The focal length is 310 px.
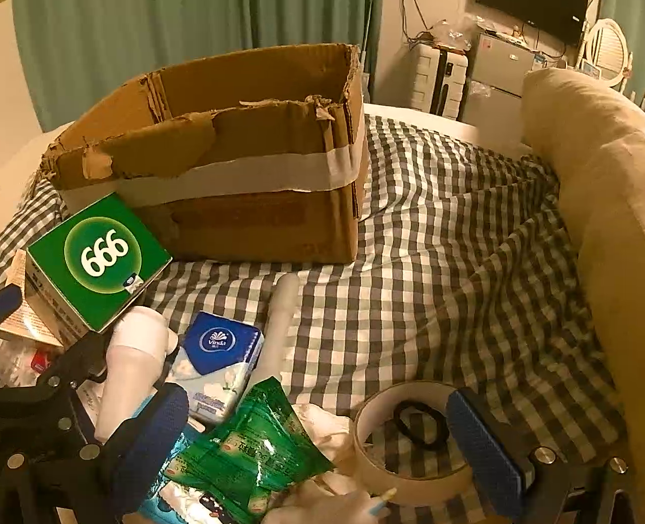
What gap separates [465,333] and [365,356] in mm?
82

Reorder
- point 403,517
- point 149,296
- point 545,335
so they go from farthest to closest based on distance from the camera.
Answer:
1. point 149,296
2. point 545,335
3. point 403,517

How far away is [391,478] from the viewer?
135 millimetres

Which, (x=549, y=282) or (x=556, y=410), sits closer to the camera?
(x=556, y=410)

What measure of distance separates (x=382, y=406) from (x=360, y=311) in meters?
0.075

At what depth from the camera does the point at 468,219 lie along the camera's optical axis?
280mm

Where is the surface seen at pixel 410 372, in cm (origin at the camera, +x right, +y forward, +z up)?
(6.2, 20.1, -7.6)

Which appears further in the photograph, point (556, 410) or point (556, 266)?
point (556, 266)

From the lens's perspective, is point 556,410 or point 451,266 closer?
point 556,410

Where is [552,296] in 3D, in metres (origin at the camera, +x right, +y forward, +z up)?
(0.207, 0.222, -0.024)

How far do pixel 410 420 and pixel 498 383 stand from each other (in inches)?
2.99

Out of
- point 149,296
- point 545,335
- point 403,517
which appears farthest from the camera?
point 149,296

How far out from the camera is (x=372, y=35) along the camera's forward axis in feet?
4.515

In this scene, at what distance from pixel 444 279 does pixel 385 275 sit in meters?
0.049

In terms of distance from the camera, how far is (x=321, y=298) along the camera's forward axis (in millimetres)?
239

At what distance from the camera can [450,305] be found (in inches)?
8.91

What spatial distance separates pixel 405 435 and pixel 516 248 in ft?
0.637

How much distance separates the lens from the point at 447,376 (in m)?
0.200

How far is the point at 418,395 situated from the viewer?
18.3cm

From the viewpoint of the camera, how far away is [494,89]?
116.7cm

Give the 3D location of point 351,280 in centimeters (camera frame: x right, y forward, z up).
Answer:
(2.3, 24.6, -1.5)

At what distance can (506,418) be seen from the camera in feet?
0.576

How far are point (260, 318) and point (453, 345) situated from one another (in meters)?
0.150
